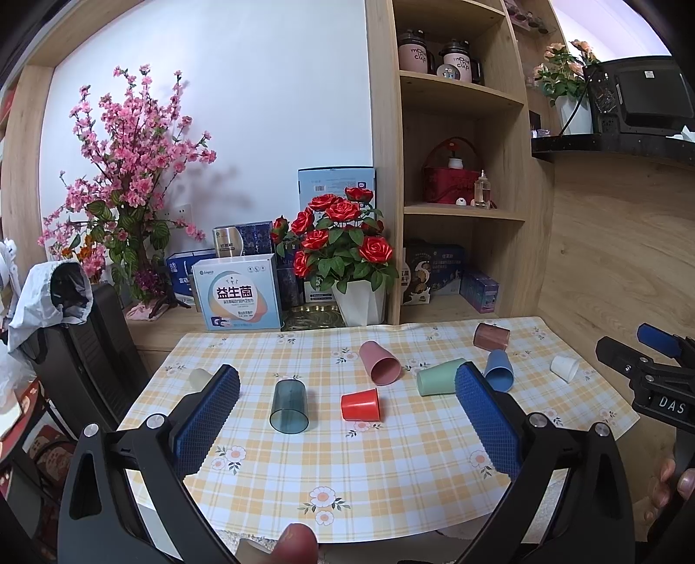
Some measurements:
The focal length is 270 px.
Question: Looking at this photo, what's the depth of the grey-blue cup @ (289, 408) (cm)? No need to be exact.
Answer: 42 centimetres

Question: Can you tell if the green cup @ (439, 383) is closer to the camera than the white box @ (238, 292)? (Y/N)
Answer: Y

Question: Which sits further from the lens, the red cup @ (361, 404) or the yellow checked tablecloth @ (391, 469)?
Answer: the red cup

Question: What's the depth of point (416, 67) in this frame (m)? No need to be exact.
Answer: 0.64 metres

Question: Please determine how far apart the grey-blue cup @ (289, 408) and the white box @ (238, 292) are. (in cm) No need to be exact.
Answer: 49 centimetres

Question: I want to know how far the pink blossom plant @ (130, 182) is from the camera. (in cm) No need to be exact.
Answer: 63 centimetres

